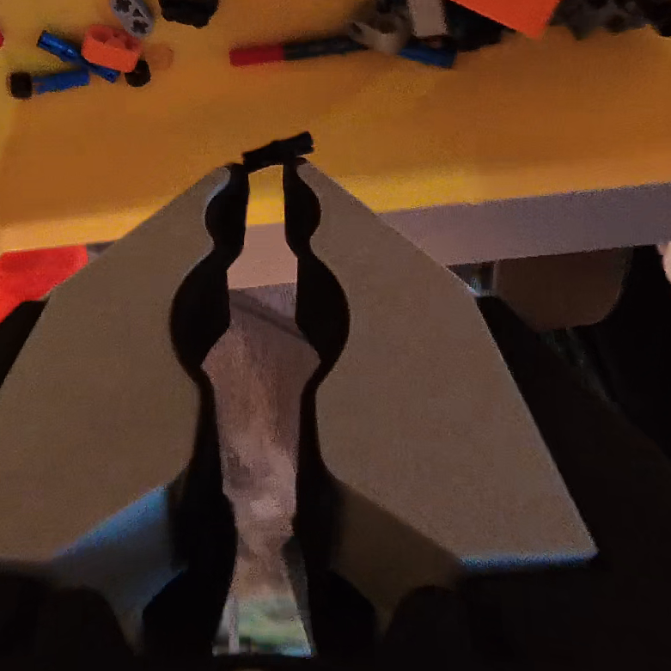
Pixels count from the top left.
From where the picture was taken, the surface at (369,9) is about 0.176 m away.
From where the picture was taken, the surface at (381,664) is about 0.058 m away.
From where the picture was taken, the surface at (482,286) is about 0.530 m away.
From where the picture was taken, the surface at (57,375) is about 0.083 m away.
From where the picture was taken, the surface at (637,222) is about 0.292 m away.
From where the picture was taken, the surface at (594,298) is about 0.553 m away.
